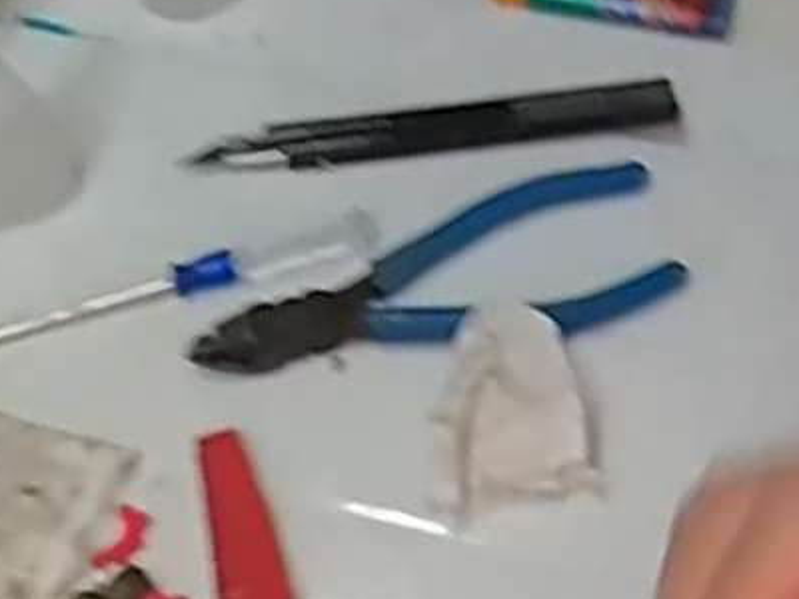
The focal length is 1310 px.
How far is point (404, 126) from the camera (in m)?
0.384
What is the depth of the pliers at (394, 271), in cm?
35.5
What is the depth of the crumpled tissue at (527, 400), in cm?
32.6
